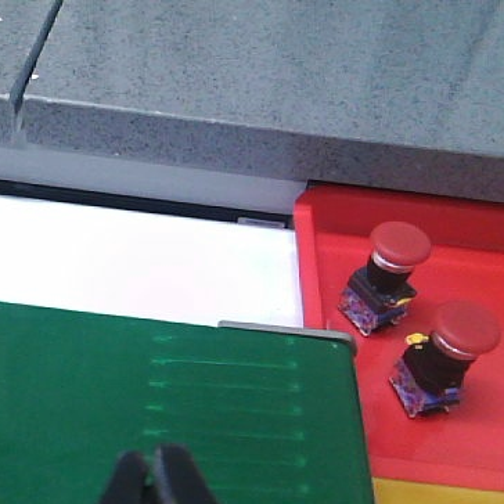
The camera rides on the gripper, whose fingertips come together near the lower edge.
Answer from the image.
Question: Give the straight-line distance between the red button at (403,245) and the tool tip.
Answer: Around 359 millimetres.

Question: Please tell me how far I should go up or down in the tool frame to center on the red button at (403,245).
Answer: 38 millimetres down.

